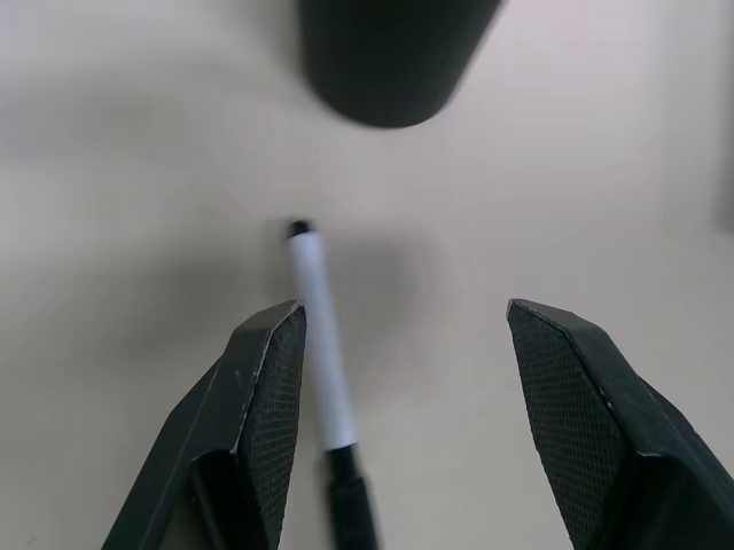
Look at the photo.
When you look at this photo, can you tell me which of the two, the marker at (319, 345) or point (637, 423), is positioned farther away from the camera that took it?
marker at (319, 345)
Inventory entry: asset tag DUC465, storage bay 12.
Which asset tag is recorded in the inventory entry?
DUC465
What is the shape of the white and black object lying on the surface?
Long, thin and cylindrical
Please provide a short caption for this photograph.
Robot gripper above a light tabletop
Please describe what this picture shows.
The picture shows two dark gripper fingers above a pale surface, on which lie a slender white and black object resembling a marker and, near the top edge, part of a dark rounded object.
